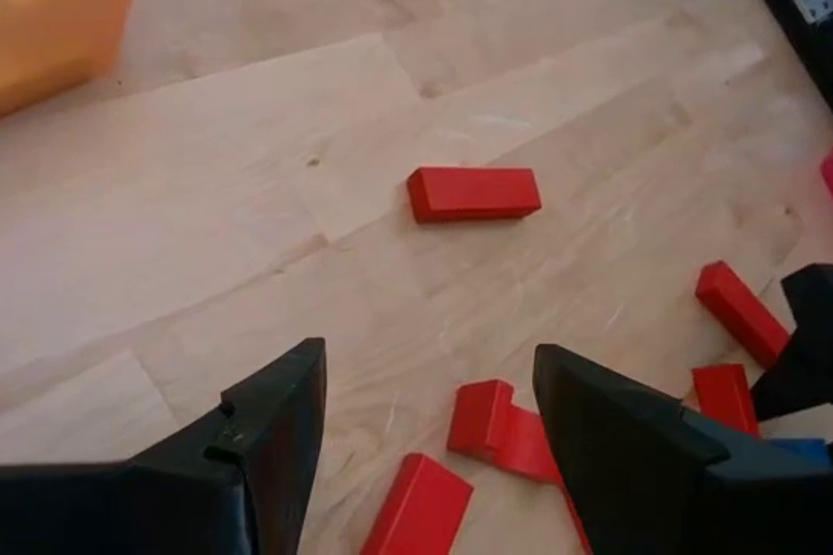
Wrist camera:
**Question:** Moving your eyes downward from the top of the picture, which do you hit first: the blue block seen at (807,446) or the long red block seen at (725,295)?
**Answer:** The long red block.

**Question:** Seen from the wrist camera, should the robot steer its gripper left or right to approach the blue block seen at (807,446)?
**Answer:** Right.

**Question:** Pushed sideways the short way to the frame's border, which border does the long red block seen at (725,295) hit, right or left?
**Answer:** Right.

